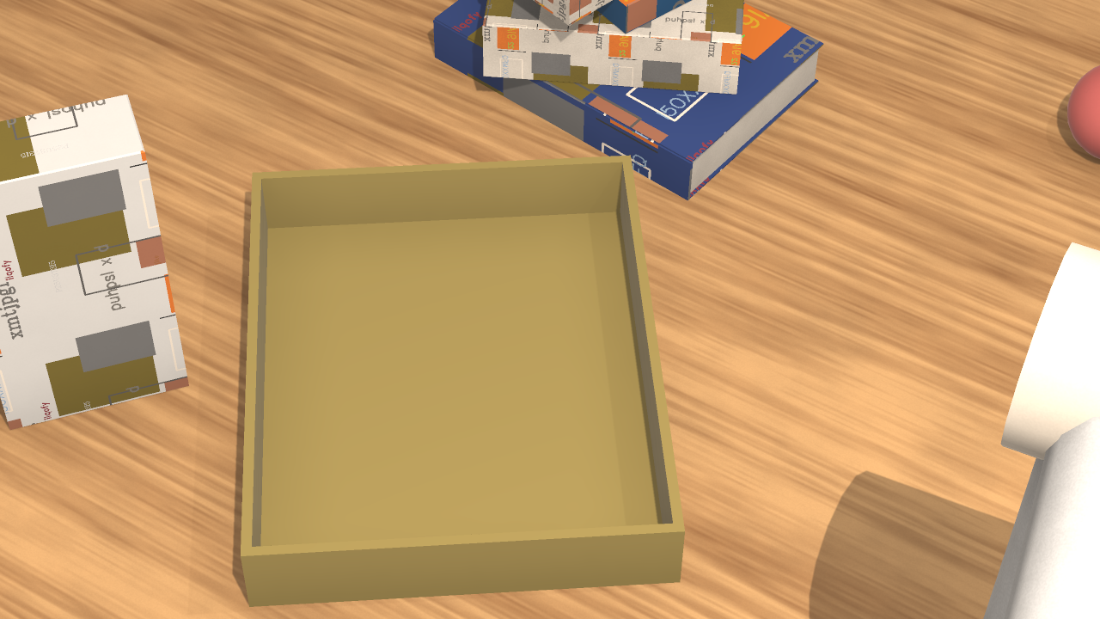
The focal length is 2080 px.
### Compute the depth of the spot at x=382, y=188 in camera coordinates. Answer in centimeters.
112.2

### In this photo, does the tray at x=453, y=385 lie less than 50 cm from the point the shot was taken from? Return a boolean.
False

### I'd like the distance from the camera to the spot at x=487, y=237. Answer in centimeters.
113.5

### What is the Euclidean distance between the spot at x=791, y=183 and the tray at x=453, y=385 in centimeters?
24.0

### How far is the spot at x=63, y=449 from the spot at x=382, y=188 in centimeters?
22.1

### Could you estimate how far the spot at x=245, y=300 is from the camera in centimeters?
110.7

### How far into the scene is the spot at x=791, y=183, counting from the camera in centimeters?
116.9

